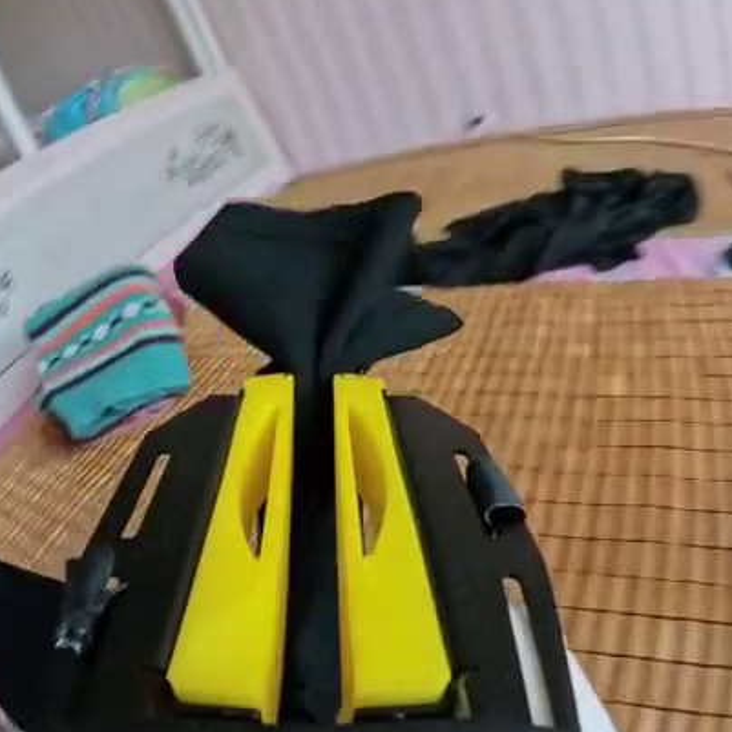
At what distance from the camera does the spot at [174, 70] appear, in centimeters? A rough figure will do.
150
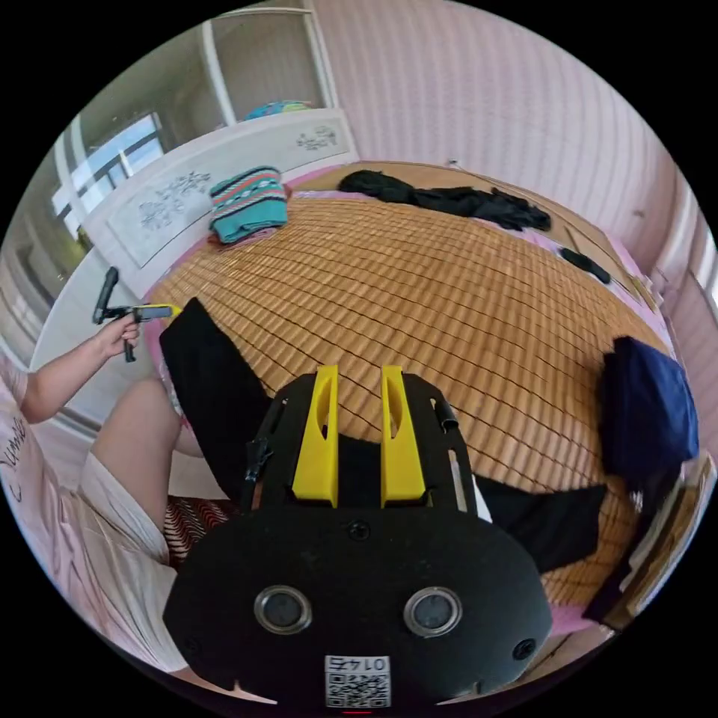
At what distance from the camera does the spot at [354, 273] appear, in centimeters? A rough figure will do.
37
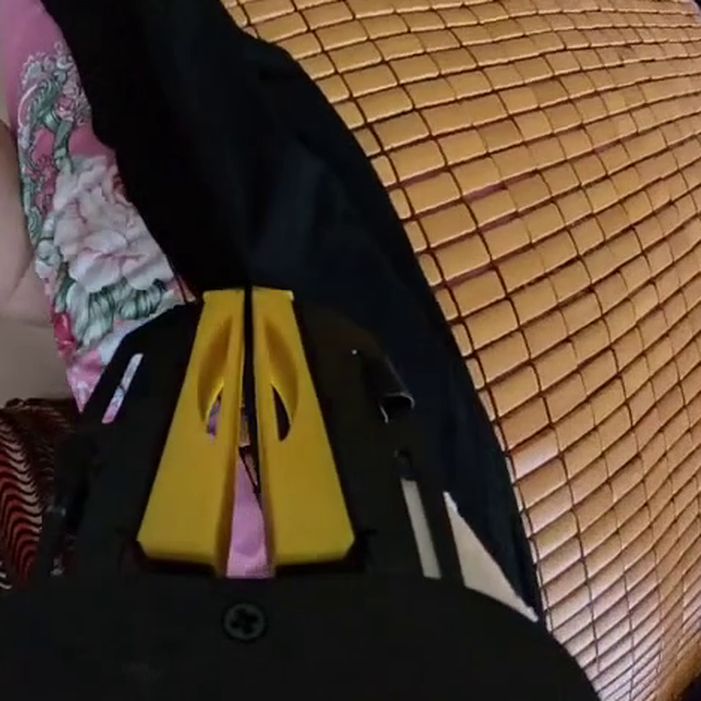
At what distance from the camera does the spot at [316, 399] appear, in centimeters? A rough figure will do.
9
